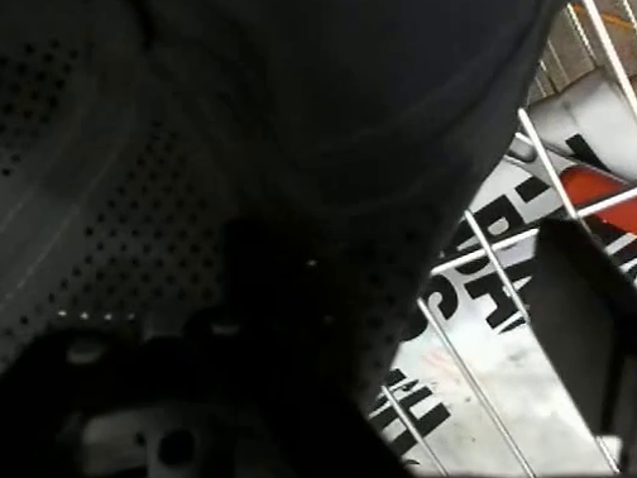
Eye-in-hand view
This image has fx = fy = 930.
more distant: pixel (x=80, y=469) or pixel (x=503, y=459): pixel (x=503, y=459)
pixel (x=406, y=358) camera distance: 0.645 metres
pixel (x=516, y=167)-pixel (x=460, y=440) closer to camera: pixel (x=516, y=167)
